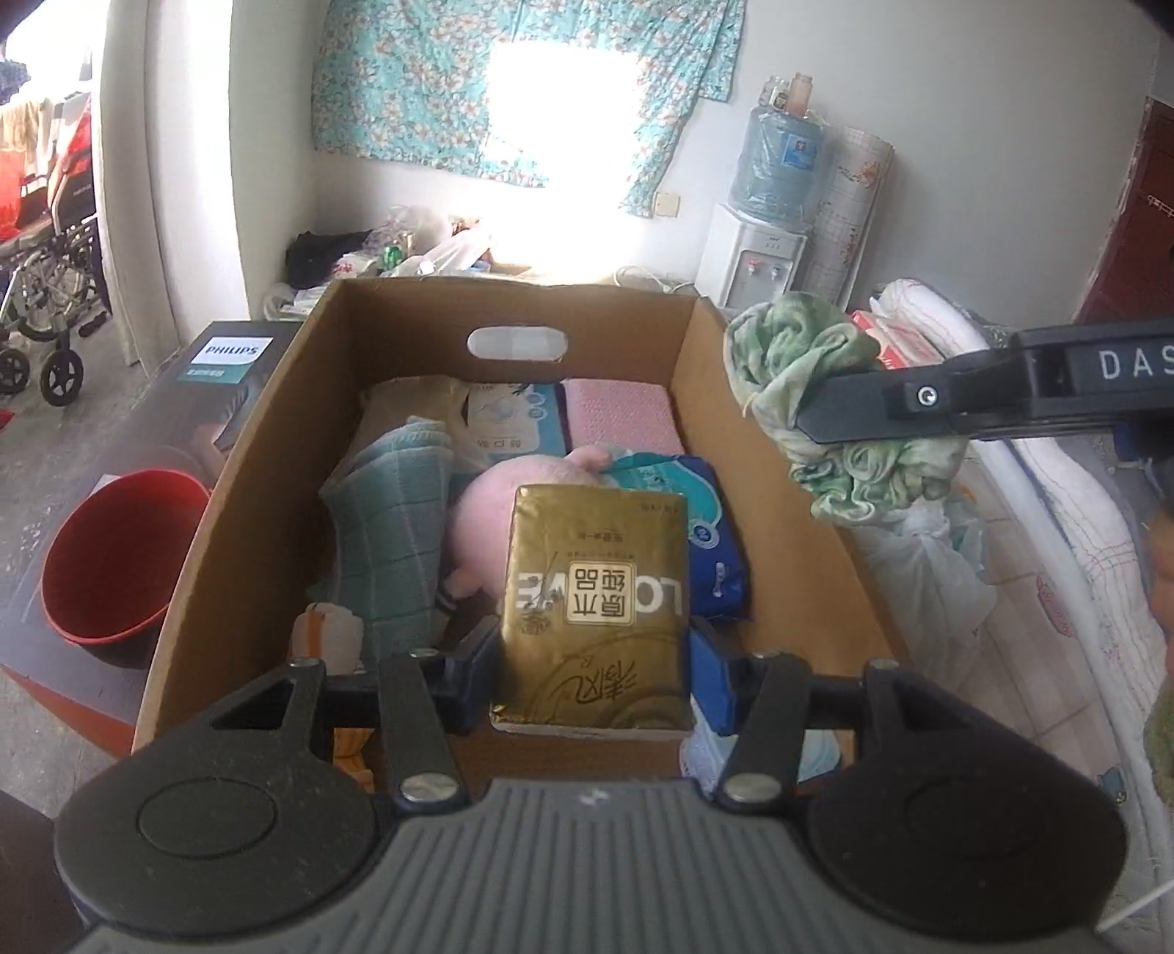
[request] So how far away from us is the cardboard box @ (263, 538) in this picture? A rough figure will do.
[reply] Roughly 0.23 m.
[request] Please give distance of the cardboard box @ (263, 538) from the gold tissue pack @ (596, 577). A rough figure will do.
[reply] Best guess: 0.19 m.
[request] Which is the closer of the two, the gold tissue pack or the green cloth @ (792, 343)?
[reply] That's the gold tissue pack.
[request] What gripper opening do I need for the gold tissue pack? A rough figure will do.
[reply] It measures about 0.05 m.
